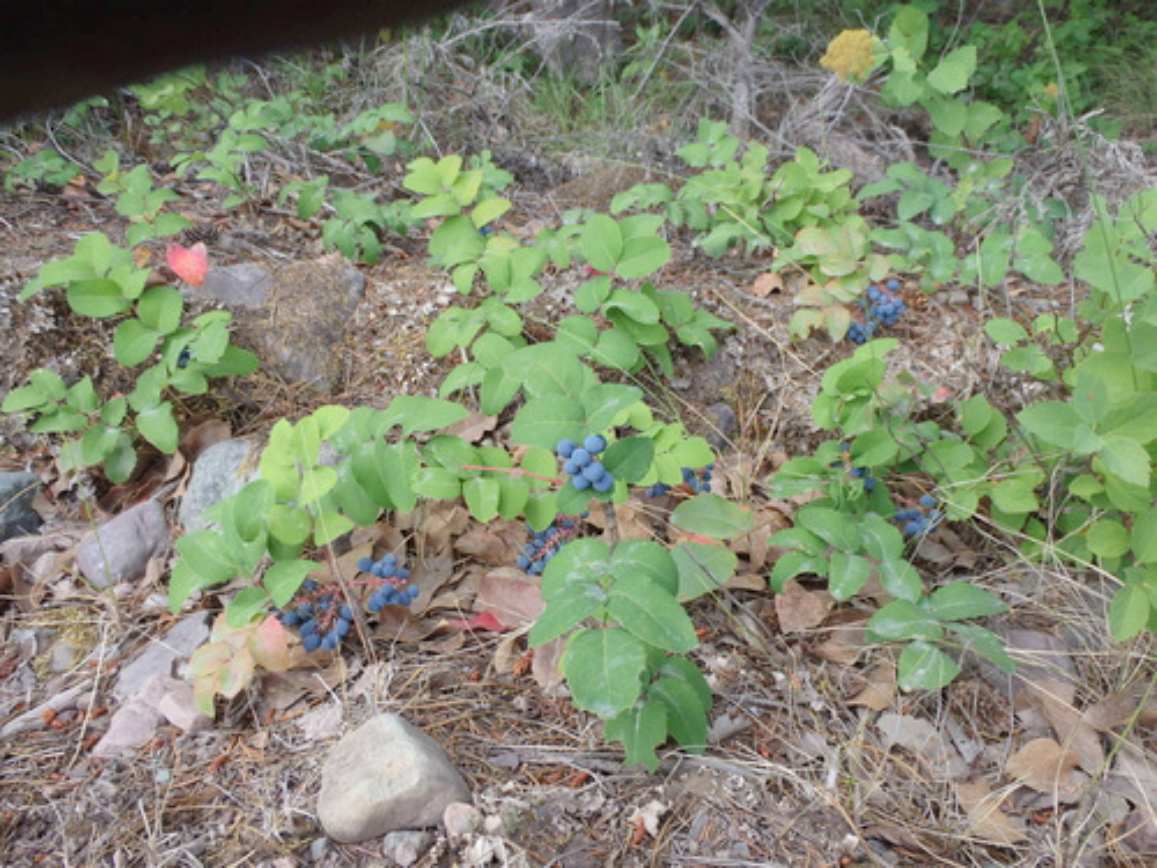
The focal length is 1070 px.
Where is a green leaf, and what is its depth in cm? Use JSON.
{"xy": [605, 670], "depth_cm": 55.4}
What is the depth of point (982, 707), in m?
0.746
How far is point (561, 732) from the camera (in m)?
0.712
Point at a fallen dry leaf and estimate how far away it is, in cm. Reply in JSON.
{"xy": [922, 744], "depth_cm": 71.7}
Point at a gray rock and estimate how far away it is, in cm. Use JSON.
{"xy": [290, 313], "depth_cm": 99.9}
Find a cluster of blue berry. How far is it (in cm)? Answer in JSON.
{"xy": [318, 616], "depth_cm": 76.9}
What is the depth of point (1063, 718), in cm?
72.5
